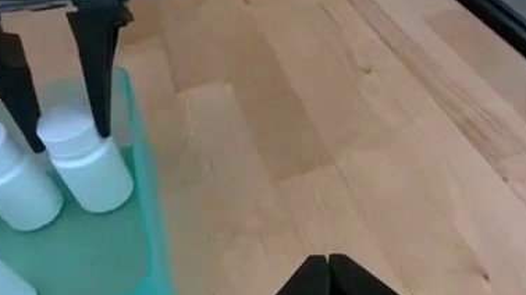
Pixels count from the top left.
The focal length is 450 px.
### Estimate the camera's range to the cap seen at x=67, y=127. In mm, please.
That's 266 mm.

### how wide the cap seen at x=67, y=127 is in mm?
roughly 31 mm

